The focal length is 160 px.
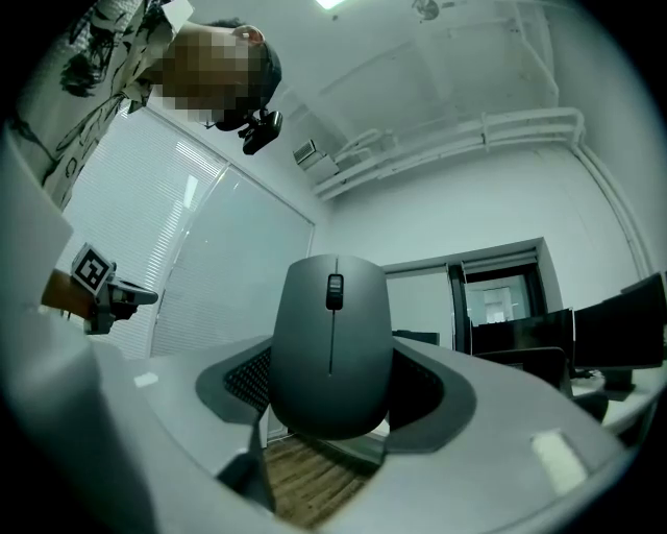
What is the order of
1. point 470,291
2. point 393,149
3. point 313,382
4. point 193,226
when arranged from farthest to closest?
point 393,149, point 470,291, point 193,226, point 313,382

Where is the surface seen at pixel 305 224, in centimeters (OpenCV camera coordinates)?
(-33.2, -45.1, 180.8)

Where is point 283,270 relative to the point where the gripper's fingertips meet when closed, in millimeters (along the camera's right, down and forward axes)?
(-482, 21, 1391)

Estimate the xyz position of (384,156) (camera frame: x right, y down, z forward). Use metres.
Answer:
(0.502, -1.067, 1.373)

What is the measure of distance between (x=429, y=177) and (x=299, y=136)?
1.793 meters

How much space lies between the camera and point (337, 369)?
0.252 ft

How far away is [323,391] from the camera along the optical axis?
0.071m

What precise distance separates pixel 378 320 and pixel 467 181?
1.838 metres

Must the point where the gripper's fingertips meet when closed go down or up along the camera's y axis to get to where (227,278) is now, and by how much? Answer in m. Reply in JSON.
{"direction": "down", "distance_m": 0.069}

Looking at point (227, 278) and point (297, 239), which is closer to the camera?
point (227, 278)

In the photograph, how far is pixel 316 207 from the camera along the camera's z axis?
6.456ft

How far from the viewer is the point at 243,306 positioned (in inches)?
44.80

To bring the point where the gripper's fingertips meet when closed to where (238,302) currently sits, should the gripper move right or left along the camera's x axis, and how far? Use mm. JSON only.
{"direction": "left", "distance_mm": 746}

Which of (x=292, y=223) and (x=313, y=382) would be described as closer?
(x=313, y=382)

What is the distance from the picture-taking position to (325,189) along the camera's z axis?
187.1 cm

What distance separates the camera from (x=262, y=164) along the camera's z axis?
139.4 centimetres

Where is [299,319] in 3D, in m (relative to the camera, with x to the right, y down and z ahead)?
(-0.021, 0.034, 0.092)

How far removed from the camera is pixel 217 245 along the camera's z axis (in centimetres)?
103.8

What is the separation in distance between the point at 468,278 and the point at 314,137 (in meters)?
2.669

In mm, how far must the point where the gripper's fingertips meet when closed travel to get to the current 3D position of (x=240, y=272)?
1291

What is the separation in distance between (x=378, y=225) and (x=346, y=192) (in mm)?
941

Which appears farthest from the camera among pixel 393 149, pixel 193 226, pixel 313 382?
pixel 393 149

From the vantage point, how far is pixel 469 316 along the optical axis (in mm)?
1042

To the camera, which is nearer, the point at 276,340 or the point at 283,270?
the point at 276,340

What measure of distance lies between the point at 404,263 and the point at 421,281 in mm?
221

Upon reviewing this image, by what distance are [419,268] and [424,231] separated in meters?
0.345

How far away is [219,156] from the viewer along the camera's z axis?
3.414 feet
